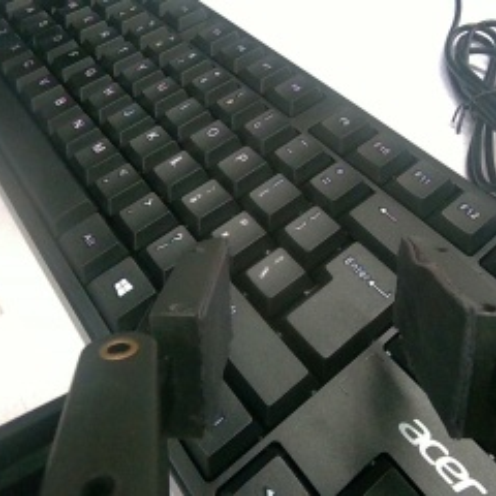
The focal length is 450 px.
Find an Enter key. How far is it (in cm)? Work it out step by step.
Location: (337, 321)
Opposite edges: (297, 355), (385, 267)
Size in the image = √((385 - 297)² + (355 - 267)²) = 124 px
Physical size ≈ 3.6 cm
Depth = focal length · physical size / size in the image = 450 · 3.6 / 124 = 13.1 cm
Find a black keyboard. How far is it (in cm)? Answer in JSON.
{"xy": [164, 139], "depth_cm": 17.1}
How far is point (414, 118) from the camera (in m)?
0.201
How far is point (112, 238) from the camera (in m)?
0.147
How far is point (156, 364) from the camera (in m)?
0.068
